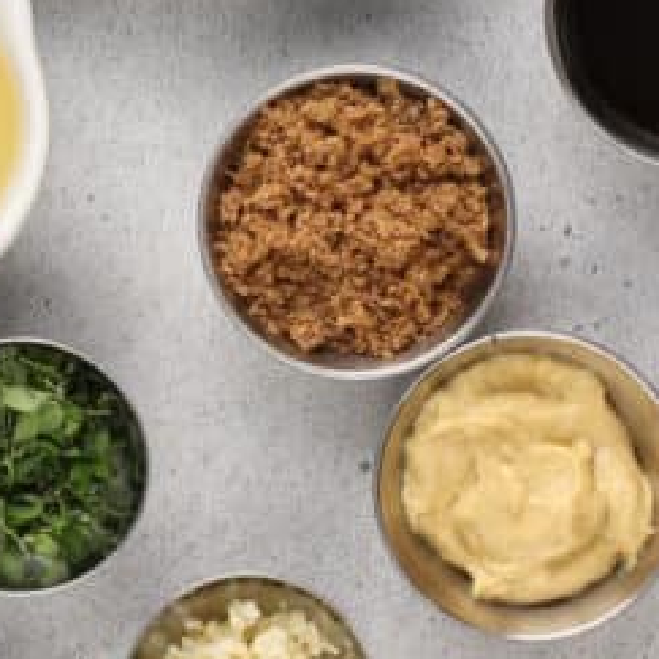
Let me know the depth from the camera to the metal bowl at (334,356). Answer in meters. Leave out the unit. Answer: 0.903
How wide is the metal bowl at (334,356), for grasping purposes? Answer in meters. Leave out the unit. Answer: 0.073
